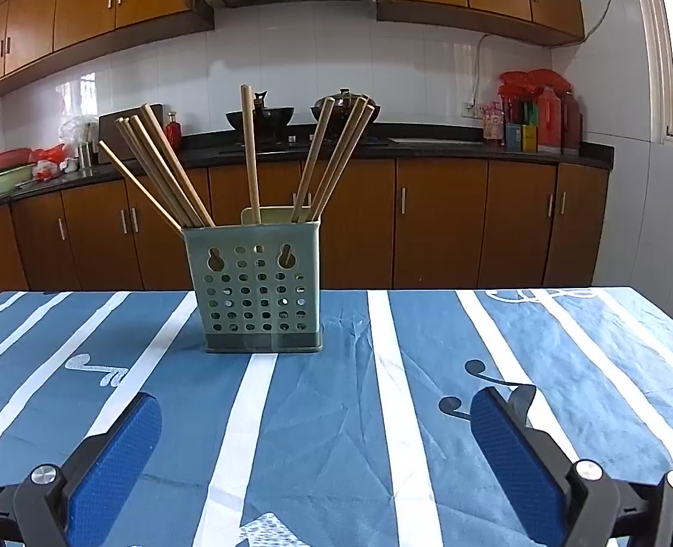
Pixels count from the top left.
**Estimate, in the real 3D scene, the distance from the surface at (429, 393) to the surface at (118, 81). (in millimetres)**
Approx. 2234 millimetres

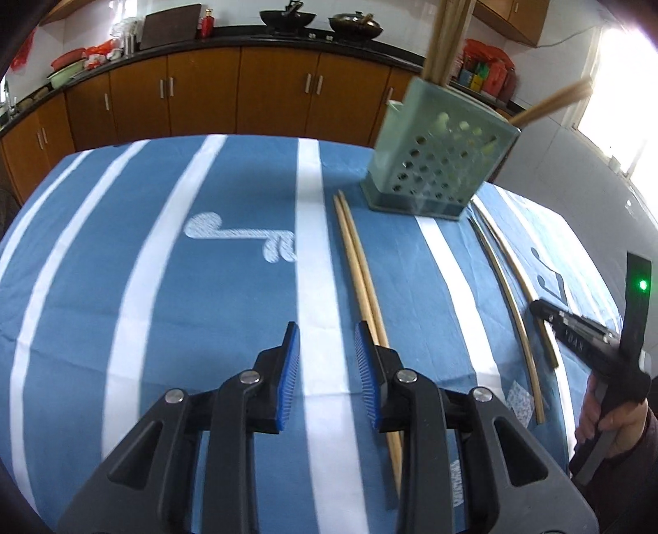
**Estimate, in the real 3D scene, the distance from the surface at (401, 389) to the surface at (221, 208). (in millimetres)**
Approx. 205 millimetres

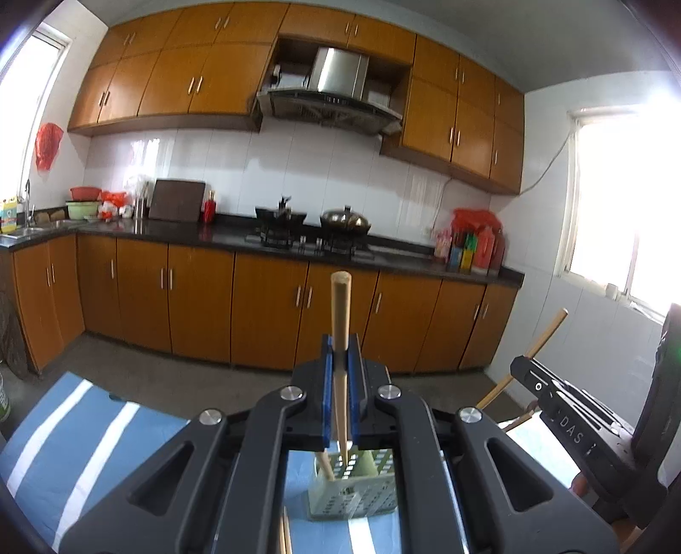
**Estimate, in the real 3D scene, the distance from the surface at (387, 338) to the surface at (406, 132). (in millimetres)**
Approx. 1237 millimetres

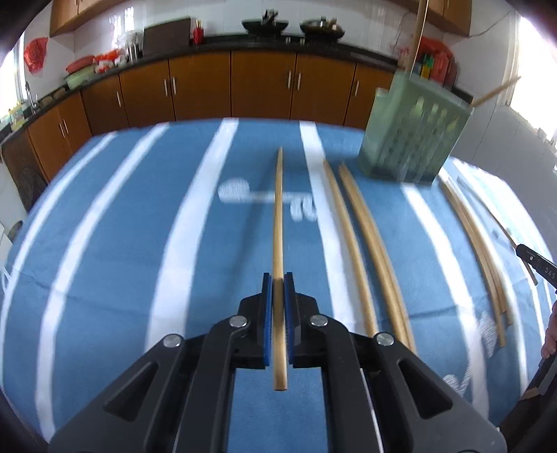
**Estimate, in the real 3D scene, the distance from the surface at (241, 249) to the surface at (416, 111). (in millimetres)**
Approx. 229 millimetres

